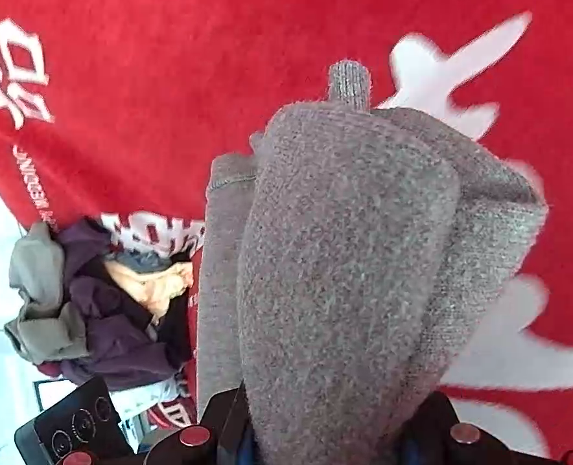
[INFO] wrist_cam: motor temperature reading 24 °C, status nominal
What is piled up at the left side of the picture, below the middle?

A heap of crumpled clothes

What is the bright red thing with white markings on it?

A printed red cloth

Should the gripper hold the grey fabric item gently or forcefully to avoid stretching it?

Gently

Which sits closer to the camera, the point at (350,258) or point (193,82), in this frame?

The point at (350,258).

Tell me the distance from the viewpoint to point (334,2). Give it in cm.

25.2 centimeters.

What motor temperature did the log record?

The log recorded a motor temperature of 24 °C.

